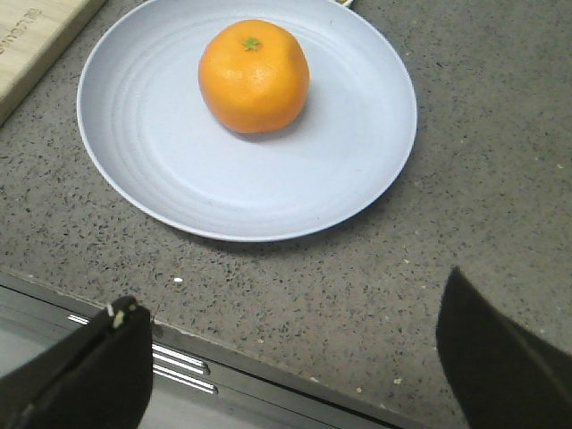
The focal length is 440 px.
After going 20 cm forward, am I still short of the cutting board at pixel column 38, row 29?
1: Yes 2: No
-> 1
Quick one: lateral offset from the jaws to the cutting board at pixel column 38, row 29?
1: 19 cm right 2: 19 cm left
-> 2
